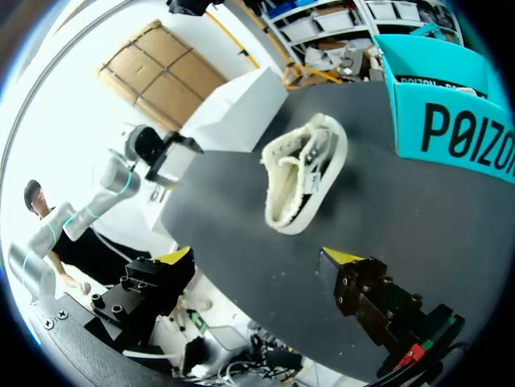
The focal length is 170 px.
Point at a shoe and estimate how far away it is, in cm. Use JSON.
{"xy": [304, 160], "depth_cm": 24.4}
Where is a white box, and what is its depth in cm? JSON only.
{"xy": [229, 122], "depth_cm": 43.5}
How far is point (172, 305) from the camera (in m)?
0.068
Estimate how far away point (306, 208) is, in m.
0.282
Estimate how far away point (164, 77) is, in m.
1.096
